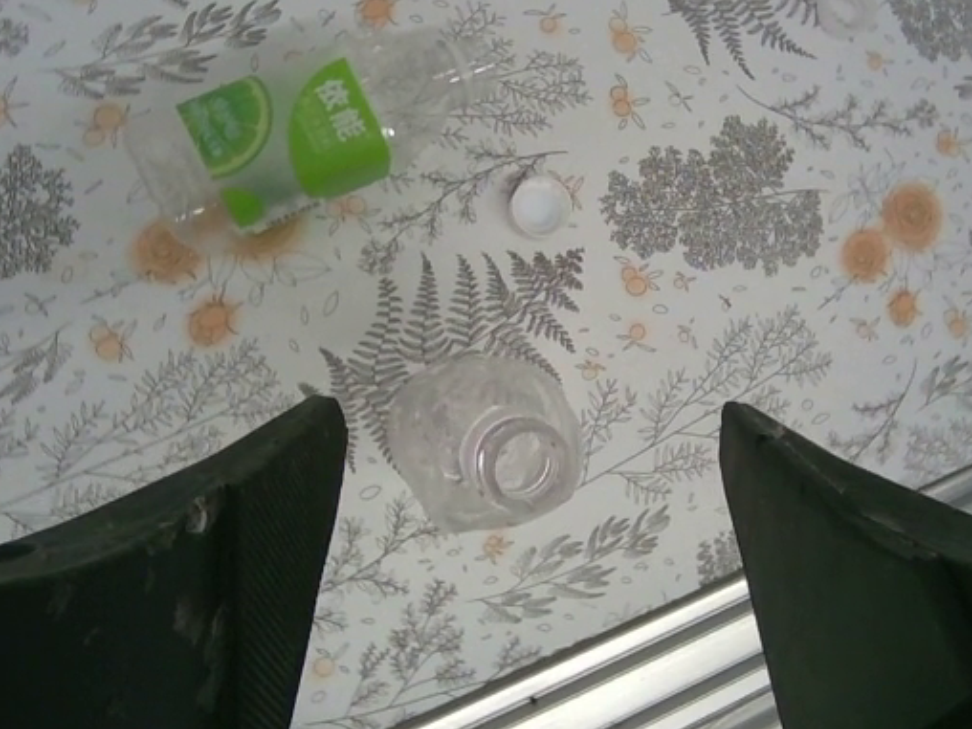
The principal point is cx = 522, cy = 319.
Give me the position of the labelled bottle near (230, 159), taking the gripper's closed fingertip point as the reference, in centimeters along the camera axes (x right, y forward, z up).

(-12.0, 15.3, 8.3)

